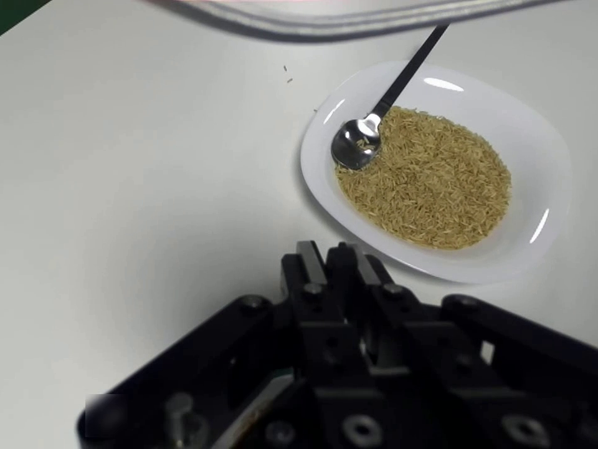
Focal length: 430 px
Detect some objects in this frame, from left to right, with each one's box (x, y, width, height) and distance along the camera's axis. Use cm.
white plate: [301, 61, 271, 222]; 37.3 cm
metal spoon: [331, 25, 117, 145]; 38.2 cm

